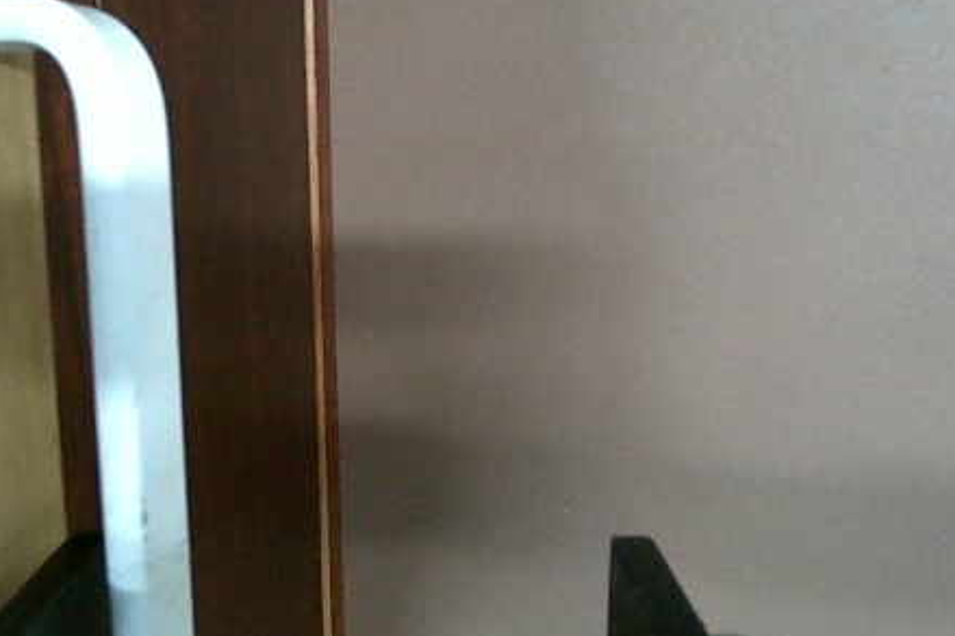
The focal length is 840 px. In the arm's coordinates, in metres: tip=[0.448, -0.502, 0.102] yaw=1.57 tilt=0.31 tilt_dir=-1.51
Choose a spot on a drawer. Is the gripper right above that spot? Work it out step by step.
Drawer: at (202, 274)
Where the gripper would land: (489, 417)
Error right in the image ≈ -0.055 m
Error up in the image ≈ 0.055 m
Image right, in the arm's axes = (cos(yaw), sin(yaw)) = (cos(1.57), sin(1.57)) = (0.001, 1.000)
Image up, in the arm's axes = (-sin(yaw), cos(yaw)) = (-1.000, 0.001)
Move = error right · image right + error up · image up = -0.055 · (0.001, 1.000) + 0.055 · (-1.000, 0.001) = (-0.055, -0.055) m
Target = tip + move = (0.448, -0.502) + (-0.055, -0.055) = (0.393, -0.557) m
Distance to move = √((-0.055)² + (-0.055)²) = 0.078 m
Lined up (within 0.02 m)? 0.078 ≥ 0.02, so no
